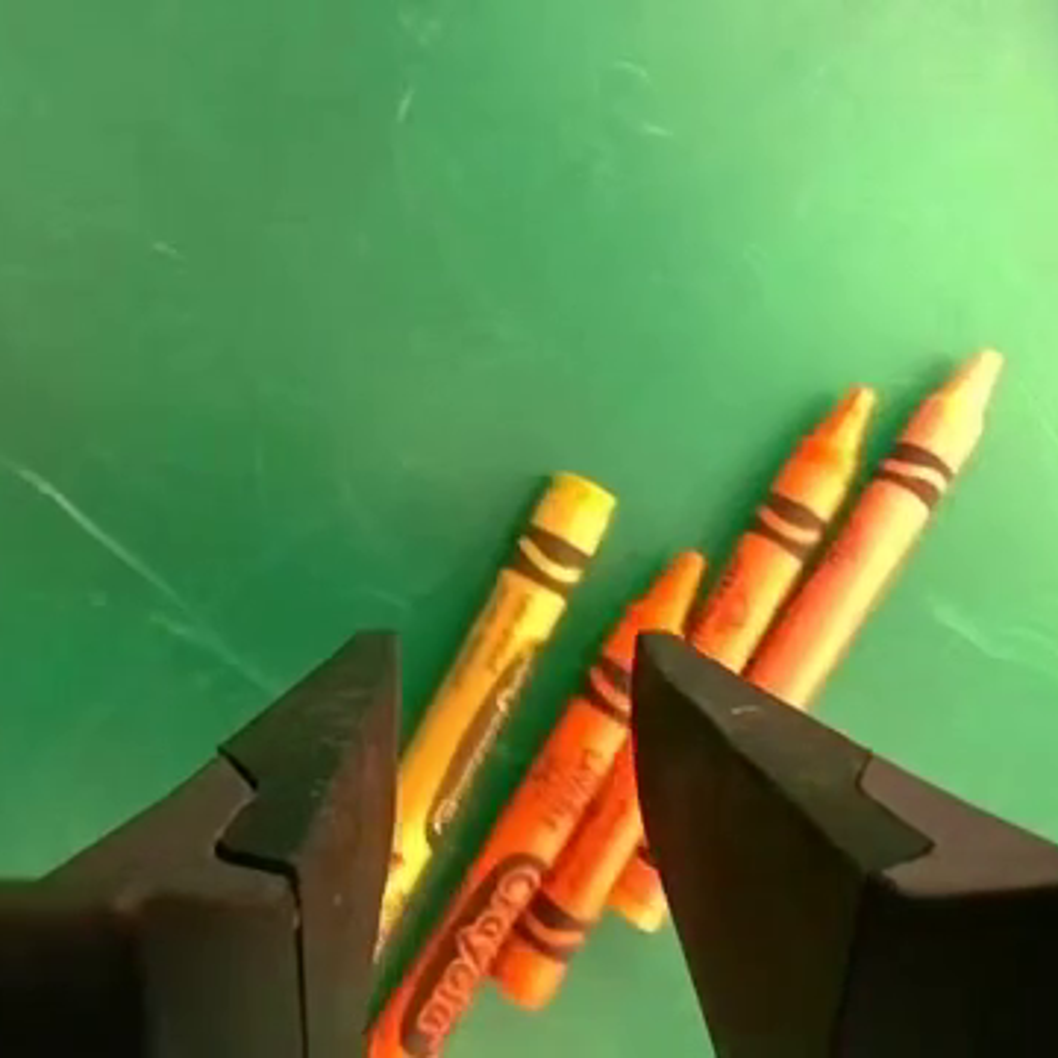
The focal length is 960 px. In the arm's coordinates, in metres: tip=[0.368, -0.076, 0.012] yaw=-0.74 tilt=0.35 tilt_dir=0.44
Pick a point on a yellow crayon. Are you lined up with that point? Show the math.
Yellow crayon: at (489, 683)
Going straight down, the gripper lands at: (514, 662)
Offset right in the picture ≈ -0.003 m
Offset up in the picture ≈ -0.003 m
Picture right, in the arm's axes = (cos(yaw), sin(yaw)) = (cos(-0.74), sin(-0.74)) = (0.738, -0.674)
Picture up, in the arm's axes = (-sin(yaw), cos(yaw)) = (0.674, 0.738)
Move = offset right · picture right + offset up · picture up = -0.003 · (0.738, -0.674) + (-0.003) · (0.674, 0.738) = (-0.004, 0.000) m
Goal = tip + move = (0.368, -0.076) + (-0.004, 0.000) = (0.364, -0.076) m
Length of the move = √((-0.004)² + 0.000²) = 0.004 m
Lined up (within 0.02 m)? 0.004 < 0.02, so yes
